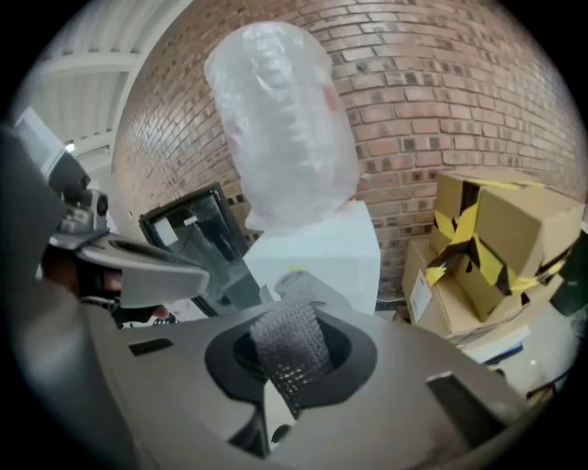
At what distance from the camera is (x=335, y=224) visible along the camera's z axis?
0.289 metres

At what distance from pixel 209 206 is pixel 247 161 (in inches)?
15.14

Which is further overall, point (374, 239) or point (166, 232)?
point (166, 232)

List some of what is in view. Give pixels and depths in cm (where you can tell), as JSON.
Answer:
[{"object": "cloth", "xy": [285, 335], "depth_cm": 6.8}, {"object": "black glass-fronted case", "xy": [187, 229]}]

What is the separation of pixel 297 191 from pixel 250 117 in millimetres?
155

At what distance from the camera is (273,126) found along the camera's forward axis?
190 millimetres

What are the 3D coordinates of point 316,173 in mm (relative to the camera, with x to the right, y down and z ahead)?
(37, -104, 228)

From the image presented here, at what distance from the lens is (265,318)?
0.238 feet

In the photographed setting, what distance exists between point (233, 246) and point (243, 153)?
1.542 ft

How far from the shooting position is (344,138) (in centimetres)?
22.0

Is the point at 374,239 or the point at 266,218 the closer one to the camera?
the point at 374,239

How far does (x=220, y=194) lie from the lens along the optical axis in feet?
1.716

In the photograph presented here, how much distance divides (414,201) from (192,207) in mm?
882

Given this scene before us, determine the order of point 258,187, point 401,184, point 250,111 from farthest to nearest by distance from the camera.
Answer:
point 401,184
point 258,187
point 250,111

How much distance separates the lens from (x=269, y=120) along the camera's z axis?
18.6cm

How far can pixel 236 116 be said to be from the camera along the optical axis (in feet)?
0.627

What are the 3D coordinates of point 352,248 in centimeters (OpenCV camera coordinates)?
(9.6, 2.6, 22.3)

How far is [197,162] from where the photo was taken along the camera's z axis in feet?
2.041
